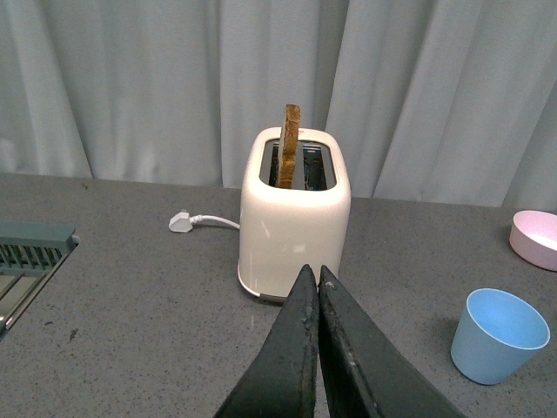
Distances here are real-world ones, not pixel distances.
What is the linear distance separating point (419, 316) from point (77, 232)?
547 millimetres

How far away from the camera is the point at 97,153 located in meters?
0.713

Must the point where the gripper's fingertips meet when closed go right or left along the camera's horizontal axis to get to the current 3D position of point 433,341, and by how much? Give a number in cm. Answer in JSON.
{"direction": "right", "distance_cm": 18.4}

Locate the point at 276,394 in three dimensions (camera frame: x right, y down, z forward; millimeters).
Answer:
(0, 30, 58)

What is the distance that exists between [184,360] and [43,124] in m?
0.553

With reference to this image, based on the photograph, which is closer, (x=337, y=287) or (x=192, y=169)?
(x=337, y=287)

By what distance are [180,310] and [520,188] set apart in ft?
2.275

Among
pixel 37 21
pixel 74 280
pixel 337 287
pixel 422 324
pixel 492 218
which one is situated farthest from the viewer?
pixel 492 218

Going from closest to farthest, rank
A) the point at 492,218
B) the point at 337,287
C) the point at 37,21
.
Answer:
the point at 337,287, the point at 37,21, the point at 492,218

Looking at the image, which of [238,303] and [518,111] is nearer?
[238,303]

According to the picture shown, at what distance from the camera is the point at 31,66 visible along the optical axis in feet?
1.962

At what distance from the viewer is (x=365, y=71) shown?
22.97 inches

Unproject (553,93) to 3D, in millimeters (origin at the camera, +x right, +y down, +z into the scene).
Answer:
(481, -210, 600)

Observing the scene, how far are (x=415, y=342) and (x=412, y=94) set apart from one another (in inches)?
15.71

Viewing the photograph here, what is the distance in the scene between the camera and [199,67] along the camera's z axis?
0.604 metres

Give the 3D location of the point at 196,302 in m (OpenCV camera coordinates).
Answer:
(-0.108, 0.117, 0.460)

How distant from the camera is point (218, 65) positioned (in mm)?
611

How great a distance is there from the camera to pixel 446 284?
51.7 cm

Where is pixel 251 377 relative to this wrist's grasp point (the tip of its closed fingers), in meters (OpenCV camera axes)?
(-0.015, 0.010, -0.041)

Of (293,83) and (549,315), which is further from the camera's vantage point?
(293,83)

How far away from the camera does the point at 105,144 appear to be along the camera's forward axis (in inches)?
27.63

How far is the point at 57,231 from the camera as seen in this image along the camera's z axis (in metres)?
0.563

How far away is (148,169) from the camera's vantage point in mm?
724

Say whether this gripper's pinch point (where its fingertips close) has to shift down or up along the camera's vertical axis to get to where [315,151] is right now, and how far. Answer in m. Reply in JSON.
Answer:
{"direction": "up", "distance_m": 0.110}

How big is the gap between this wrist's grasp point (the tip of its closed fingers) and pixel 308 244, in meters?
0.301

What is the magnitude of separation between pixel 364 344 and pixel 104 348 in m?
0.413

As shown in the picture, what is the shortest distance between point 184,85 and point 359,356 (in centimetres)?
63.4
